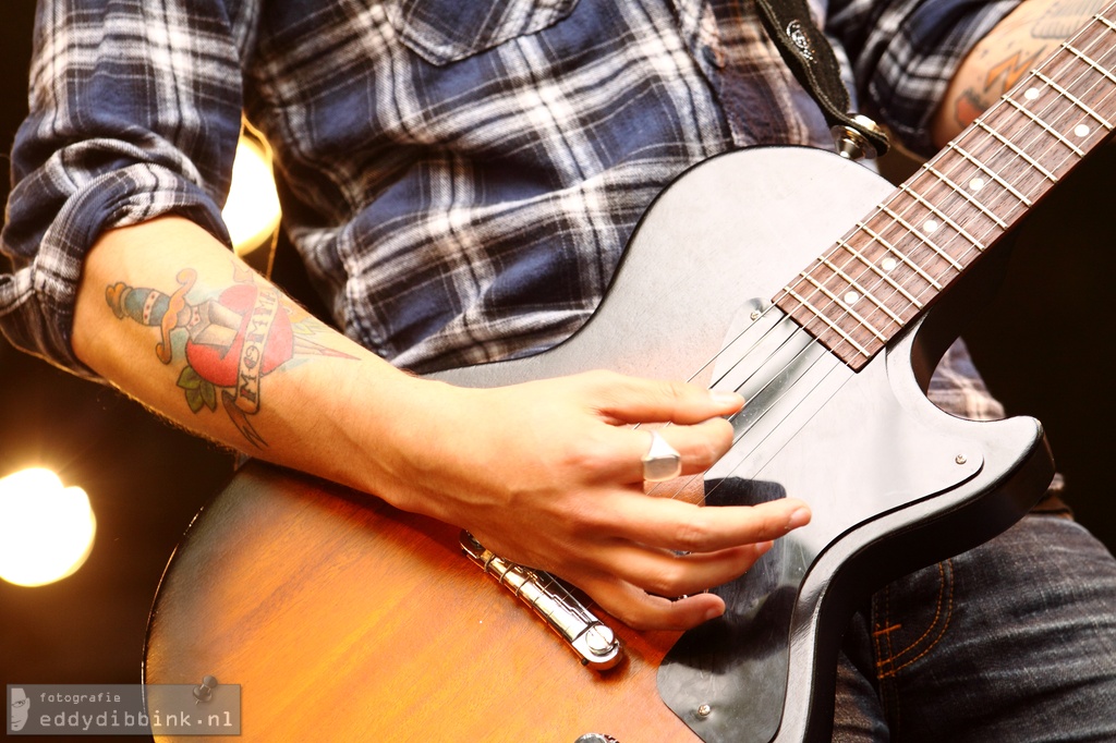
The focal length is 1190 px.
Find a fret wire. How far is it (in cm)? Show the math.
Pixel: (923, 238)
Endpoints: (881, 205), (963, 268)
Size in pixels = √((963 - 881)² + (268 - 205)²) = 103 px
Real size ≈ 5.5 cm
Depth = focal length · real size / size in pixels = 1190 · 5.5 / 103 = 63.5 cm
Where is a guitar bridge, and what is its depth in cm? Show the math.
Pixel: (552, 606)
Endpoints: (461, 533), (619, 660)
Size in pixels = √((619 - 461)² + (660 - 533)²) = 203 px
Real size ≈ 10.0 cm
Depth = focal length · real size / size in pixels = 1190 · 10.0 / 203 = 58.6 cm
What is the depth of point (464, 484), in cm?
57.8
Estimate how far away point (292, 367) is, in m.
0.638
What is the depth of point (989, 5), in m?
0.854
